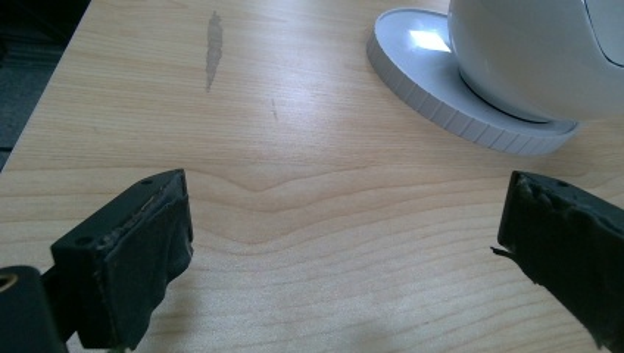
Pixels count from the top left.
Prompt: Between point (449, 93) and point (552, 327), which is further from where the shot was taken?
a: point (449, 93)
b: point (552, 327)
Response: a

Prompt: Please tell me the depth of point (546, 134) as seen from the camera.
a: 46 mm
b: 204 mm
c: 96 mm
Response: b

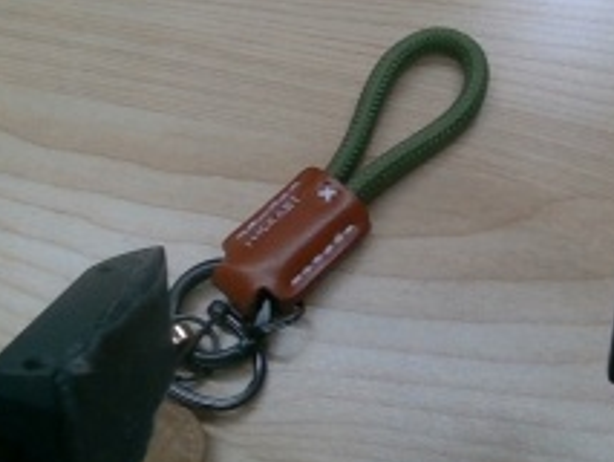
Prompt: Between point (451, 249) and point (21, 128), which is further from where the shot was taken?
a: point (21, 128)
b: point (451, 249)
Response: a

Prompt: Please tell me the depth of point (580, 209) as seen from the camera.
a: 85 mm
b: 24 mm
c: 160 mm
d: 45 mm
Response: c

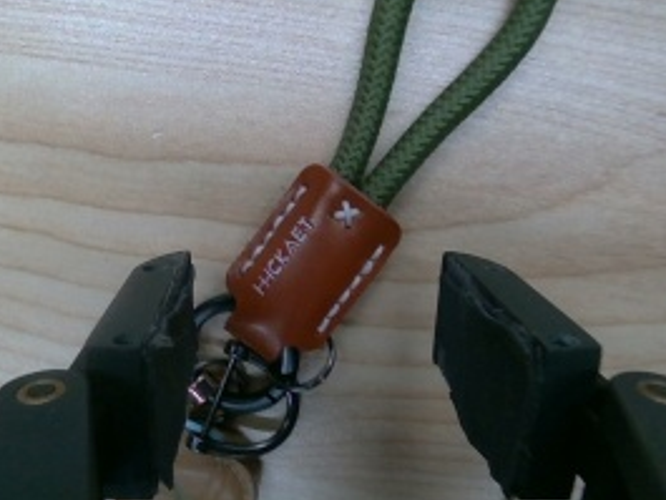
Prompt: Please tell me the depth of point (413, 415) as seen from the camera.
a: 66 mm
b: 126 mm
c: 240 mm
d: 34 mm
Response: b

